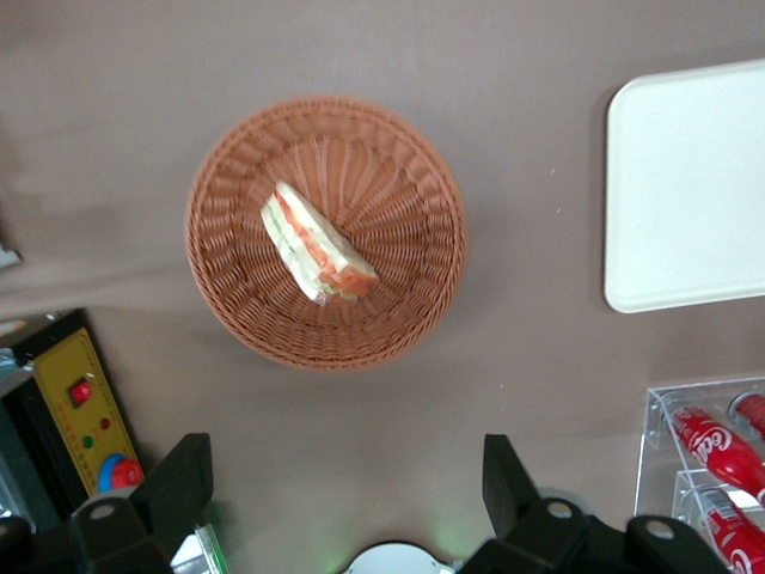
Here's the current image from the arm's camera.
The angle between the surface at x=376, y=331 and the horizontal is 56°.
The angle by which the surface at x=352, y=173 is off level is 2°.
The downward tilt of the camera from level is 72°.
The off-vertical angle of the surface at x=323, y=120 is 31°.
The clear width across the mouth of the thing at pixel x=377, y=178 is 27 cm.
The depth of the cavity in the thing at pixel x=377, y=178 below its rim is 4 cm.
